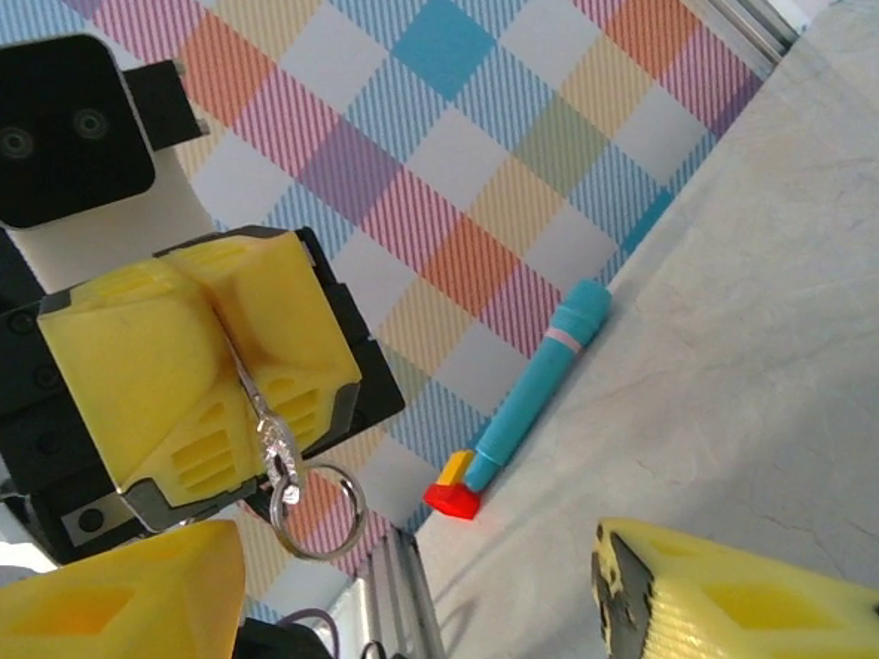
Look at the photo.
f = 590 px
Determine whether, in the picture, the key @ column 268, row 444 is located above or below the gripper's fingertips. Above.
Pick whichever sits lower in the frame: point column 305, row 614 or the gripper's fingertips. Point column 305, row 614.
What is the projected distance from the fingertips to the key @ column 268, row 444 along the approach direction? 14 mm.
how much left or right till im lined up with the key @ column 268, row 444 26 mm left.
